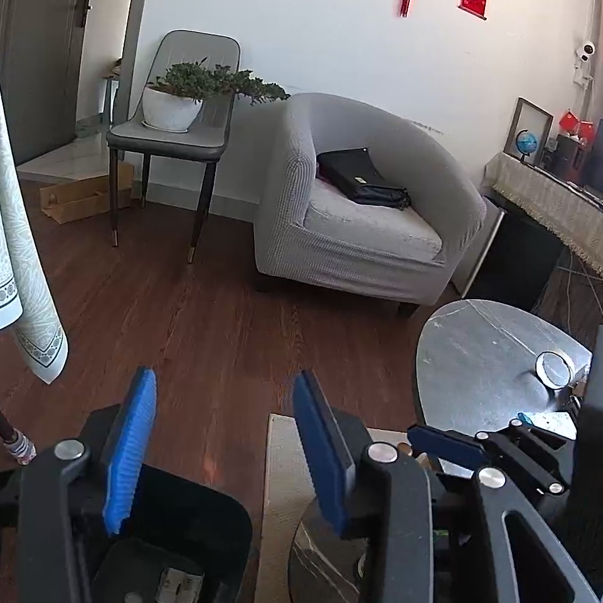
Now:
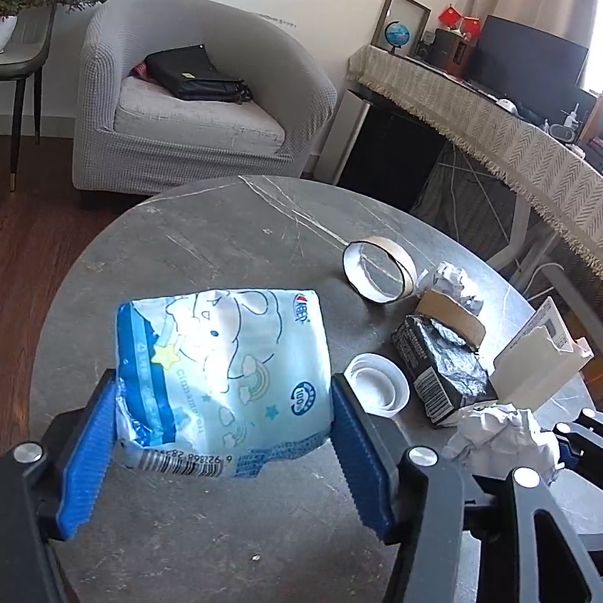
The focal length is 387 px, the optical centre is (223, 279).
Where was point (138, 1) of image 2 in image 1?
[315, 102]
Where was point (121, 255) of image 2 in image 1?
[437, 355]
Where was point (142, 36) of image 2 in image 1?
[319, 137]
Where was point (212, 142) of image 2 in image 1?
[385, 246]
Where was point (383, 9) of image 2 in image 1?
[514, 118]
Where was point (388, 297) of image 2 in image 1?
[557, 386]
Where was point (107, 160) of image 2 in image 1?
[294, 252]
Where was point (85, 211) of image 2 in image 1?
[260, 292]
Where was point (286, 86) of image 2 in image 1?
[443, 198]
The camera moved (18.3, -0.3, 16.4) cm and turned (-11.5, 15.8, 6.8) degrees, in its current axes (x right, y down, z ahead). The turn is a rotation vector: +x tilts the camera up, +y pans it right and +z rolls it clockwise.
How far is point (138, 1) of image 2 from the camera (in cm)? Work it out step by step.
Match in image 1: (315, 102)
Lens distortion: too large to triangulate
Depth by eye ≈ 102.9 cm
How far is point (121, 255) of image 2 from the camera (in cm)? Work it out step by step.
Match in image 1: (437, 355)
Lens distortion: too large to triangulate
Depth by eye ≈ 23.7 cm
